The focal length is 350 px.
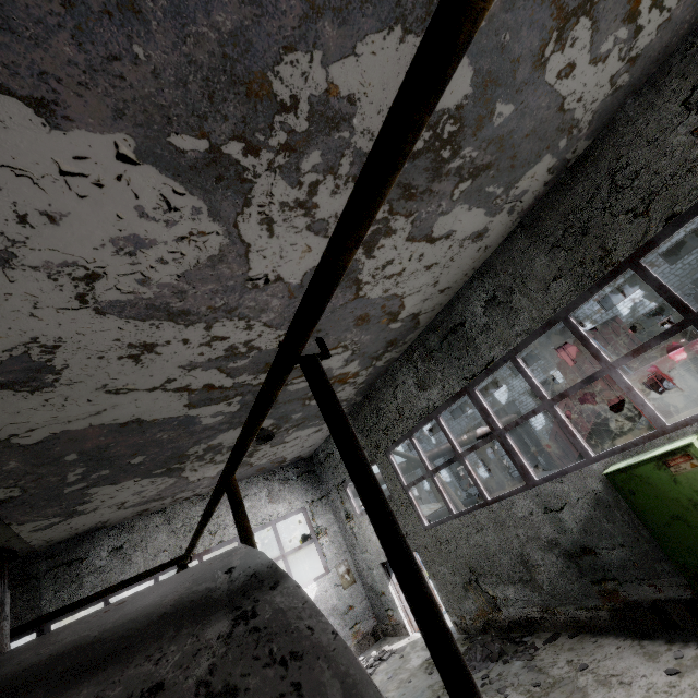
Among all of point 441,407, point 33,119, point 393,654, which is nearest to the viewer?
point 33,119

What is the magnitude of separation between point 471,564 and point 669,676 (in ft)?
14.0

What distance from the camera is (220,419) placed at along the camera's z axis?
8164mm

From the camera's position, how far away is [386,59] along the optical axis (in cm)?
328

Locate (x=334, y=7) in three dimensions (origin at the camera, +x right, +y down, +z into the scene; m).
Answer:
(-0.12, -2.72, 2.78)

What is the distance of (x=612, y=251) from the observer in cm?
565

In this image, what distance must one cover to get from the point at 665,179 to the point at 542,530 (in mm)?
6582

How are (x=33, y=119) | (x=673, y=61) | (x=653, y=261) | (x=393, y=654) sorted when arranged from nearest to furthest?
(x=33, y=119) < (x=673, y=61) < (x=393, y=654) < (x=653, y=261)

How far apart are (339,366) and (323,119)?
233 inches

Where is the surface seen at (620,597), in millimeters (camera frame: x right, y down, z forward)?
(4814, 4407, 6199)

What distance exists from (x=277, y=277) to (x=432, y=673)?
31.8 ft

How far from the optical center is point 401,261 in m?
6.11

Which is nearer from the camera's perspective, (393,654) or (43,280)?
(43,280)

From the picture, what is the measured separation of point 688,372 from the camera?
24906 mm

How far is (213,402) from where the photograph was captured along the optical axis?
734cm

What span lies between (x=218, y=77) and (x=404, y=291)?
190 inches

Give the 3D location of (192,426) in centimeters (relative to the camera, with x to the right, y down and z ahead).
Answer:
(-351, 175, 784)

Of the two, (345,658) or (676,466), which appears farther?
(676,466)

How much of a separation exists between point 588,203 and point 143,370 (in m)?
7.73

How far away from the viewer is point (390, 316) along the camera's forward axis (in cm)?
769

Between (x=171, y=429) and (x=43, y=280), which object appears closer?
(x=43, y=280)

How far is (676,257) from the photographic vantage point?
3070 centimetres

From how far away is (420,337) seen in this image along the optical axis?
363 inches
